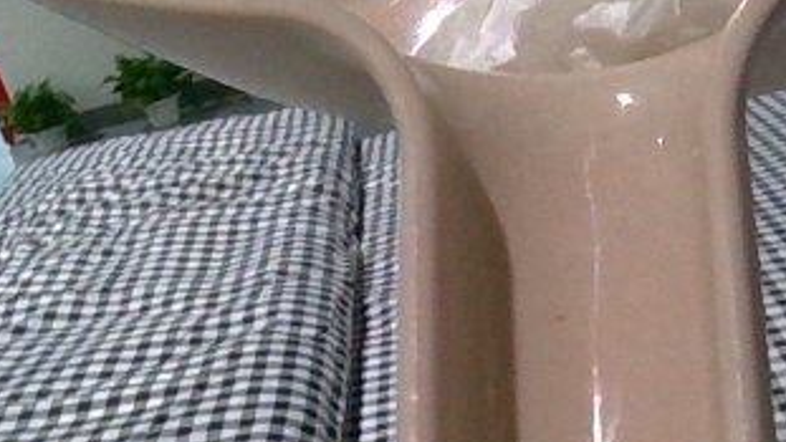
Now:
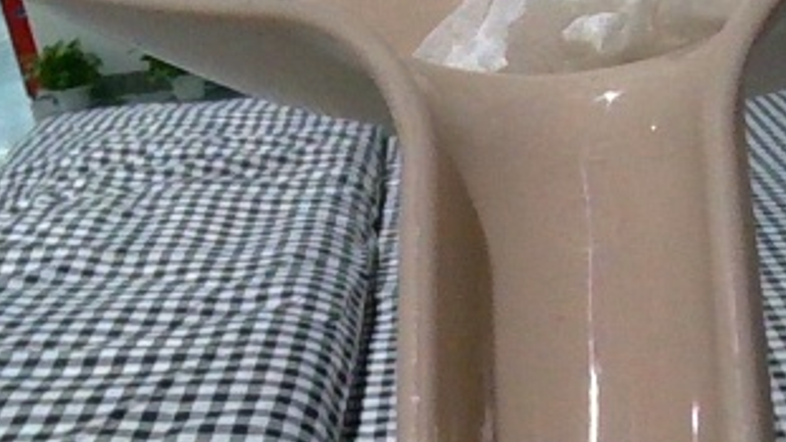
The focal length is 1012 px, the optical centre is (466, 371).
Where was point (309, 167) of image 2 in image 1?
[284, 181]
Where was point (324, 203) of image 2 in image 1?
[302, 215]
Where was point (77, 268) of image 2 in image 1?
[63, 314]
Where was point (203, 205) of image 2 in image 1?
[182, 234]
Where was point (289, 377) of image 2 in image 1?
[282, 397]
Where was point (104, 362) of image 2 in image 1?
[98, 405]
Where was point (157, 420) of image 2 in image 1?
out of view
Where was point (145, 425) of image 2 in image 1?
out of view
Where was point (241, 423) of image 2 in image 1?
out of view
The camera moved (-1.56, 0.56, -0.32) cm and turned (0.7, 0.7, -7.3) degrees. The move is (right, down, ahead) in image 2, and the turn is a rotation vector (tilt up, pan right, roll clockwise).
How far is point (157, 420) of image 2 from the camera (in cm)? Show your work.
Same point in image 1: out of view, so can't triangulate
Depth ≈ 66.8 cm
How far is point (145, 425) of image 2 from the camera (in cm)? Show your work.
Same point in image 1: out of view, so can't triangulate
Depth ≈ 66.2 cm
